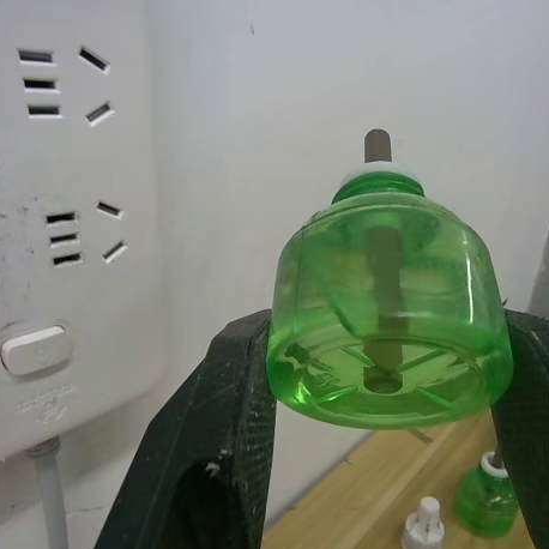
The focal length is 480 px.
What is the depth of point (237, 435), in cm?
6.1
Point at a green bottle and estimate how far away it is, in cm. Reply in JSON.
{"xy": [390, 335], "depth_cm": 7.0}
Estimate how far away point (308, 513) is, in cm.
34.9
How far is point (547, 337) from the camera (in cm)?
7.6
